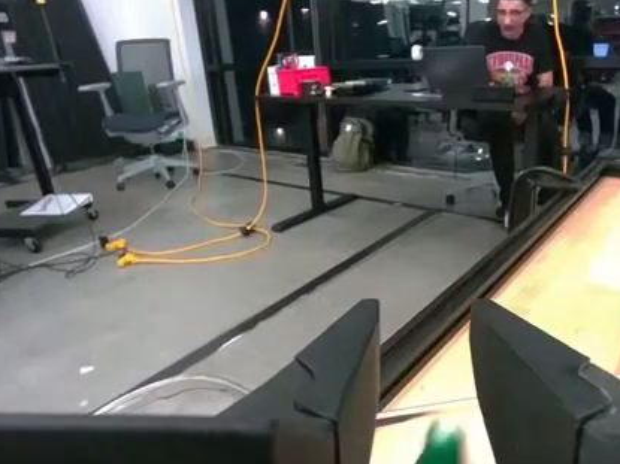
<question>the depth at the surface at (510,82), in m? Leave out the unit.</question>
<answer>2.362</answer>
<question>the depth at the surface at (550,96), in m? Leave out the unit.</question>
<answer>2.079</answer>
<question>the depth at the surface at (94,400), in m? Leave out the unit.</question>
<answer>1.706</answer>
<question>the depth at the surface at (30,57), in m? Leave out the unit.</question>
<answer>3.169</answer>
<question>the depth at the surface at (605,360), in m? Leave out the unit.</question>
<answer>0.272</answer>
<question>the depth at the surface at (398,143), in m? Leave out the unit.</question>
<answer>3.986</answer>
